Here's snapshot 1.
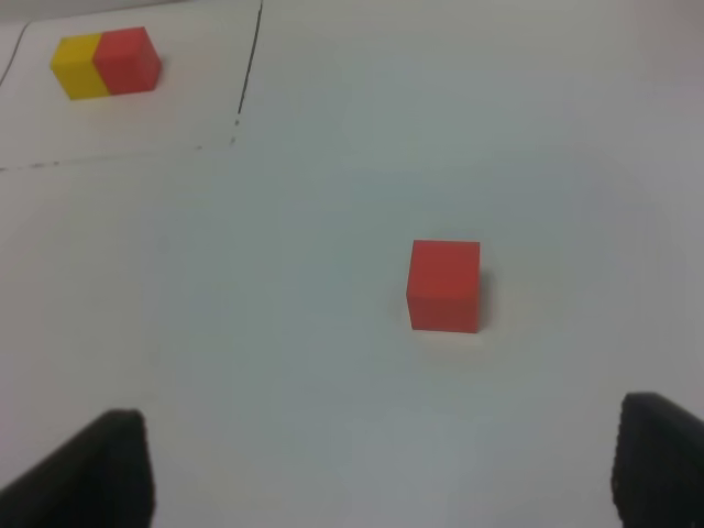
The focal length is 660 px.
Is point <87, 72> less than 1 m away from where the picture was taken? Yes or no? yes
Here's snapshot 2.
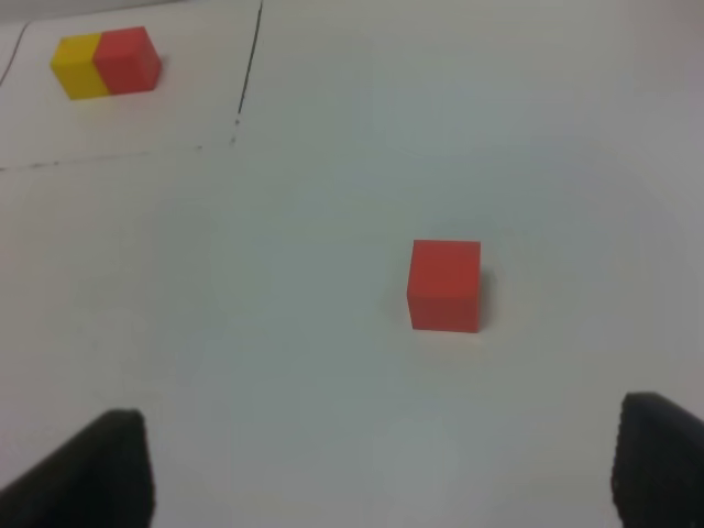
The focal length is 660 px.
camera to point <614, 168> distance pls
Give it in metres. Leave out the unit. 0.447
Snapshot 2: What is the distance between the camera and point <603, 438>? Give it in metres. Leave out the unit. 0.338
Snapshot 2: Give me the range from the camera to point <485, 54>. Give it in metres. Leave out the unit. 0.549
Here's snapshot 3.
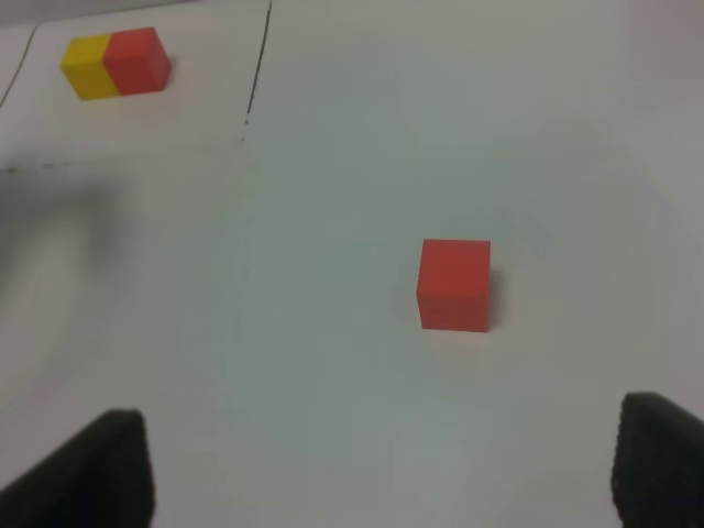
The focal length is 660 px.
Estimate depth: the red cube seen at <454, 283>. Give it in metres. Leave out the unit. 0.371
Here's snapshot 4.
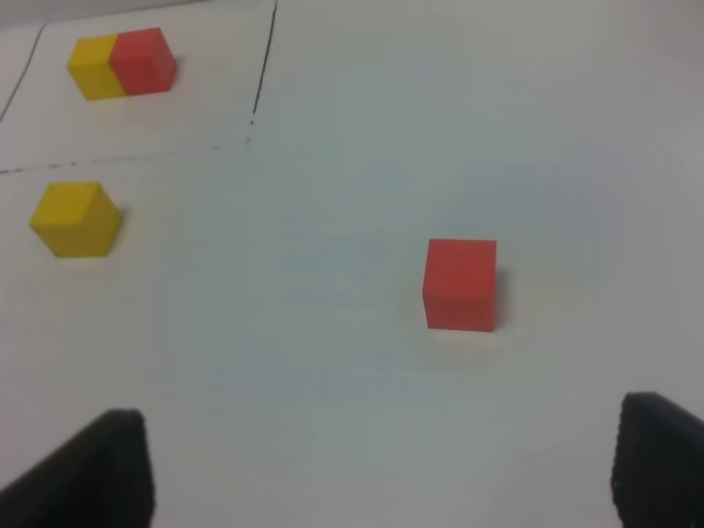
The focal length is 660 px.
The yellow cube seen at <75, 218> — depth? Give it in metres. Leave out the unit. 0.467
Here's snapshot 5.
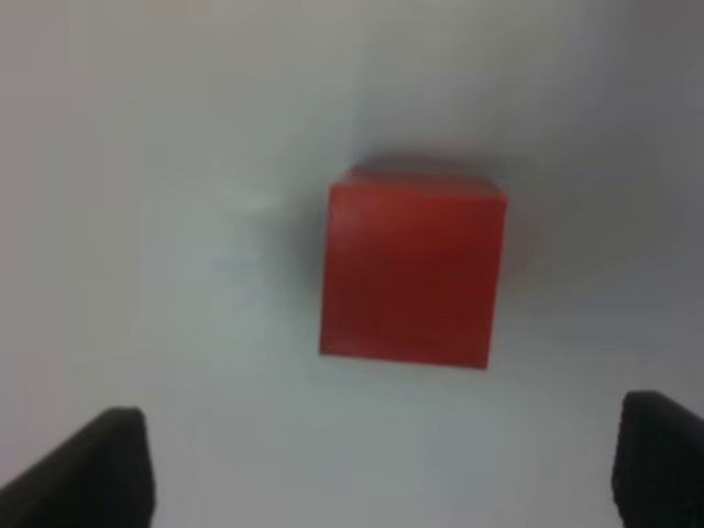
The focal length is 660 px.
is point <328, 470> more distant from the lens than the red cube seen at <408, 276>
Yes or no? yes
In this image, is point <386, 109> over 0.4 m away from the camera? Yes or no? no
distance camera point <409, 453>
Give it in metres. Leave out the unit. 0.192
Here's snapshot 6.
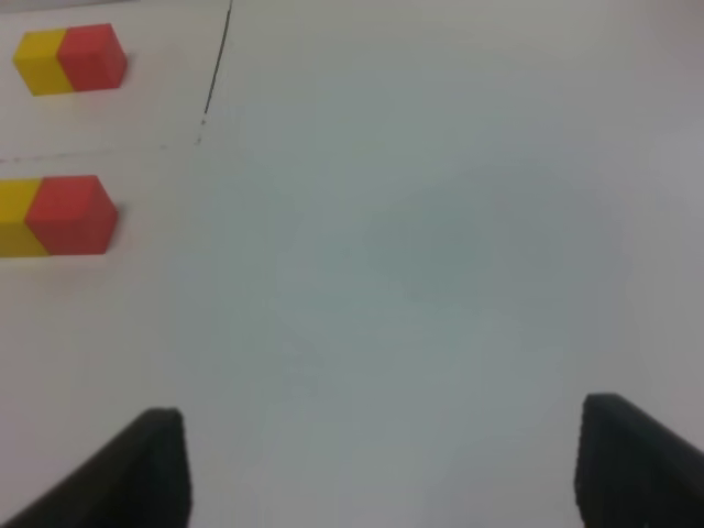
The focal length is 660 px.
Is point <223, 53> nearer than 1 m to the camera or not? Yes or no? yes
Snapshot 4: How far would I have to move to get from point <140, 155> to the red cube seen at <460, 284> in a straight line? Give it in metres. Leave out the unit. 0.320
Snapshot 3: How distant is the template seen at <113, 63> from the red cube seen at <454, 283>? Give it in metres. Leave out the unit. 0.384
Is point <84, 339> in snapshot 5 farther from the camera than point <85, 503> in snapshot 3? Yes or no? yes
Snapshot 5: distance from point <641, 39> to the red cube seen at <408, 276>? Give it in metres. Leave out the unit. 0.084
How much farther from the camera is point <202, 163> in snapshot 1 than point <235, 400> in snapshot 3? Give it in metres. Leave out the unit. 0.138
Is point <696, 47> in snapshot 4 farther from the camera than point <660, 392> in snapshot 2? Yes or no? yes
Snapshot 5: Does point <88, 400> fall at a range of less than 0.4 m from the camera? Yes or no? yes
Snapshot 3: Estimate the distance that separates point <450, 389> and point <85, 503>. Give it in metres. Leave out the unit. 0.293
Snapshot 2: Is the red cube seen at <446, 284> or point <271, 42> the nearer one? red cube seen at <446, 284>
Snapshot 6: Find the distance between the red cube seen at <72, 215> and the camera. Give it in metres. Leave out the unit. 0.446
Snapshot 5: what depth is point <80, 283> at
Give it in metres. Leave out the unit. 0.194
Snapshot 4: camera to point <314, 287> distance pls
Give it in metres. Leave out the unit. 0.435
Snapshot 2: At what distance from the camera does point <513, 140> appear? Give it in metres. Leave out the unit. 0.482
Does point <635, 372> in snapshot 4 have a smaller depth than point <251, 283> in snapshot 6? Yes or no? yes
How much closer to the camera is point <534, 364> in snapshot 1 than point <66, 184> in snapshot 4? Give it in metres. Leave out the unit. 0.120
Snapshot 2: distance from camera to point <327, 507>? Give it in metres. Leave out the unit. 0.342
